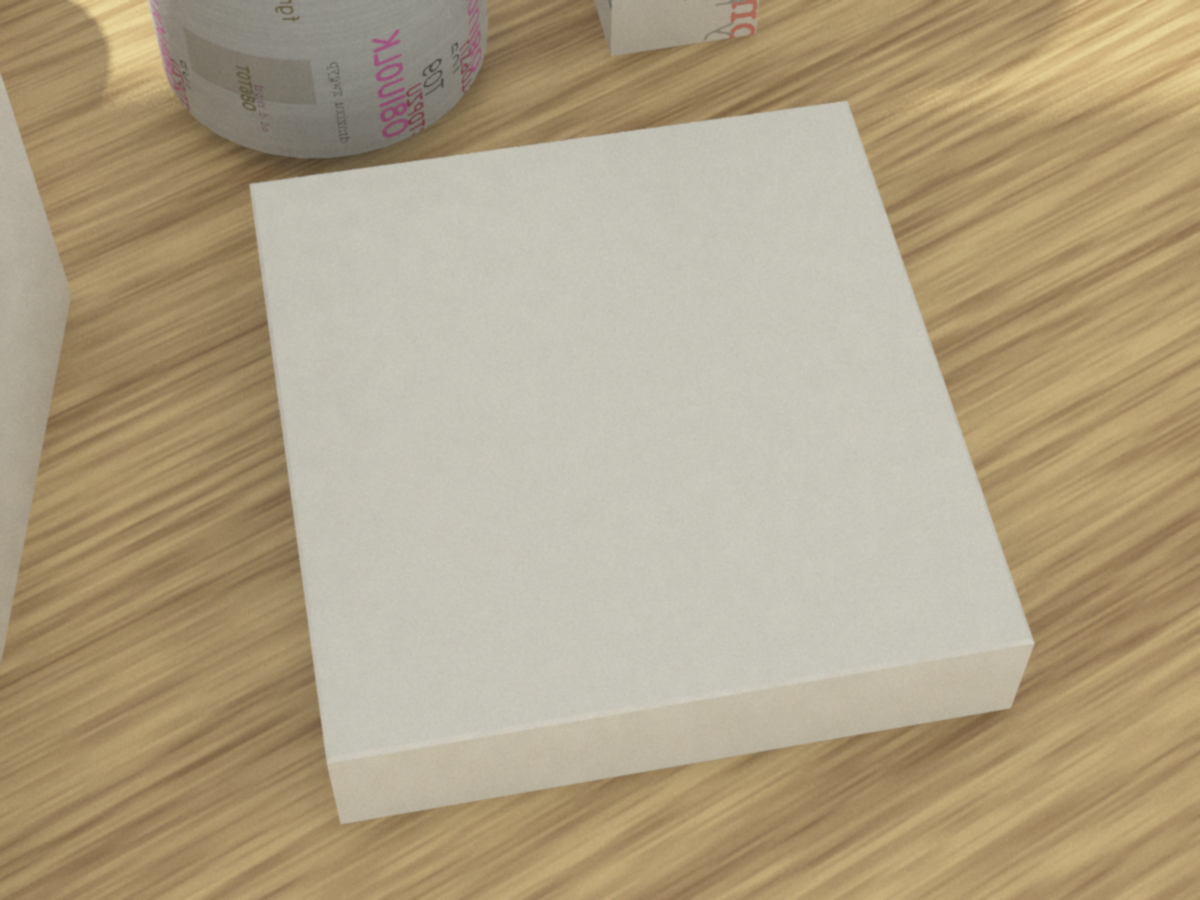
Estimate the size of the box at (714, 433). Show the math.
Physical size ≈ 13.1 cm
Edge pixels: (292, 504), (948, 395)
Size in pixels = √((948 − 292)² + (504 − 395)²) = 665 px
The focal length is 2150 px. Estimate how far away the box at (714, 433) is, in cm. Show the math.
Depth = focal length × physical size ÷ size in pixels = 2150 × 13.1 ÷ 665 = 42.4 cm
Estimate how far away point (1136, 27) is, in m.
0.523
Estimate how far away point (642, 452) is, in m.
0.419
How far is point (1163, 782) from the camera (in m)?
0.412
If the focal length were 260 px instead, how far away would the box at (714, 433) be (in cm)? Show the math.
Depth = focal length × physical size ÷ size in pixels = 260 × 13.1 ÷ 665 = 5.1 cm
